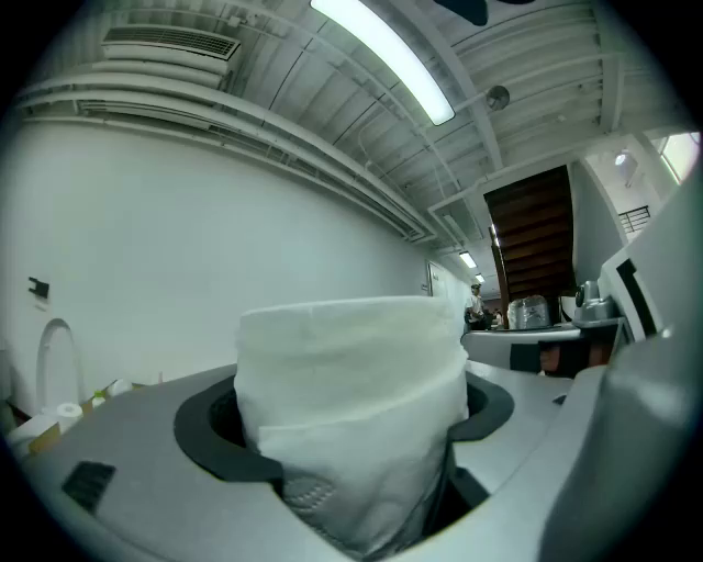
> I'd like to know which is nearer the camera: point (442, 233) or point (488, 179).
point (488, 179)
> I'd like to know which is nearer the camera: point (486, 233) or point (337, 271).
point (337, 271)
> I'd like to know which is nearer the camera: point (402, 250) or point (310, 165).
point (310, 165)
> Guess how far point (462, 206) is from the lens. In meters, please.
2.35
